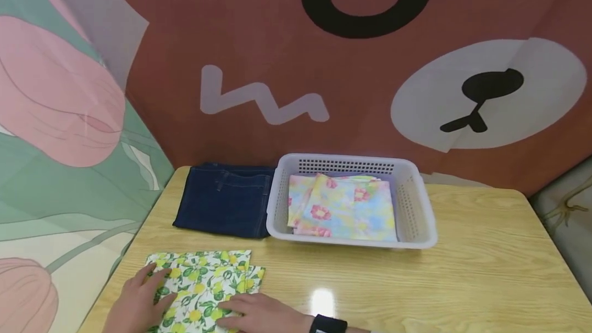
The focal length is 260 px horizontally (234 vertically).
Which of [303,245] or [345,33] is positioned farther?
[303,245]

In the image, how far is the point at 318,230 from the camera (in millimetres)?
546

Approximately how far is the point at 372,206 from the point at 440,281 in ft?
0.719

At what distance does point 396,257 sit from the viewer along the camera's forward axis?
58.6 cm

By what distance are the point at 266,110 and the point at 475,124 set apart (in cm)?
44.8

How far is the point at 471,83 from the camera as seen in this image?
1.549 feet

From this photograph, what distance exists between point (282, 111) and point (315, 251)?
0.362 meters

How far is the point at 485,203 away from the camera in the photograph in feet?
2.222

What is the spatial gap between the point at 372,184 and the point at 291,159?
21.9 cm

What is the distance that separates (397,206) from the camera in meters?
0.655

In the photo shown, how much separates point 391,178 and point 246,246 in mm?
407

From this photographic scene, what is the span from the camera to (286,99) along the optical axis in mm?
543

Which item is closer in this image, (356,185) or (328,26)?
(328,26)

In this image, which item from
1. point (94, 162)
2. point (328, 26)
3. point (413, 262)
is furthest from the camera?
point (413, 262)

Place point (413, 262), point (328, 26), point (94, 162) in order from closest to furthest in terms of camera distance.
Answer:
point (328, 26)
point (94, 162)
point (413, 262)

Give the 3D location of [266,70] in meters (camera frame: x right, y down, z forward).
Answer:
(-0.055, -0.202, 0.498)

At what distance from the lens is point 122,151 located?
57.6cm

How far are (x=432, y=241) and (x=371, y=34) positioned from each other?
440mm

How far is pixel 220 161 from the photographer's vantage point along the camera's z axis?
0.780 metres

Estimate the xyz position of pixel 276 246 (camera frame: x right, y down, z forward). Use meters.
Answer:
(-0.045, 0.210, 0.611)

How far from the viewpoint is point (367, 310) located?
505 millimetres

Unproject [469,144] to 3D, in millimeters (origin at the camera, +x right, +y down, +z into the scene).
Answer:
(397, -55, 585)

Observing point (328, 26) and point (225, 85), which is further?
point (225, 85)
